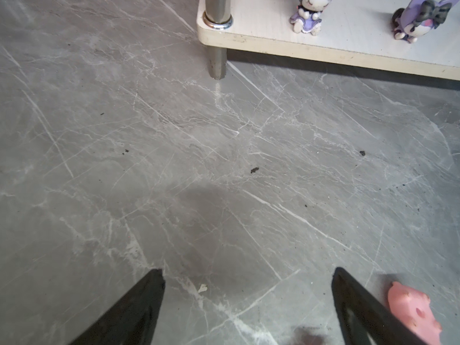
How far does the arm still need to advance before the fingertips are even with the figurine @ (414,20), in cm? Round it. About 19 cm.
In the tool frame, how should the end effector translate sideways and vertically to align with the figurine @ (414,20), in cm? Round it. Right 18 cm and up 13 cm.
